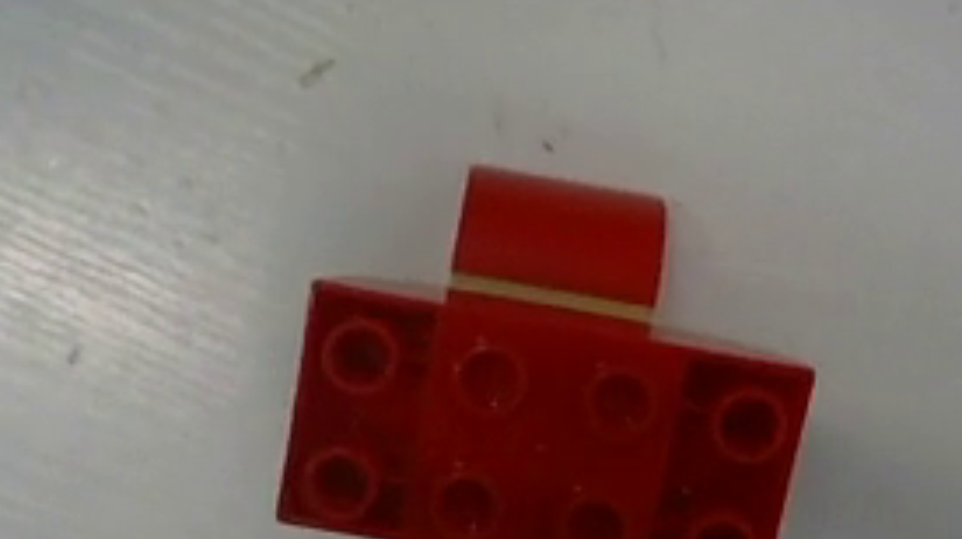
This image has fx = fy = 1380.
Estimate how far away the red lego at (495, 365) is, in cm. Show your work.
Actual size ≈ 6.2 cm
Endpoints: (308, 332), (801, 419)
Size in pixels = √((801 - 308)² + (419 - 332)²) = 501 px
Depth = focal length × actual size / size in pixels = 1380 × 6.2 / 501 = 17.1 cm
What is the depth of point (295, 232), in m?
0.23
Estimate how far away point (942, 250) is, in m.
0.22
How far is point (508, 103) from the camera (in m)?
0.22
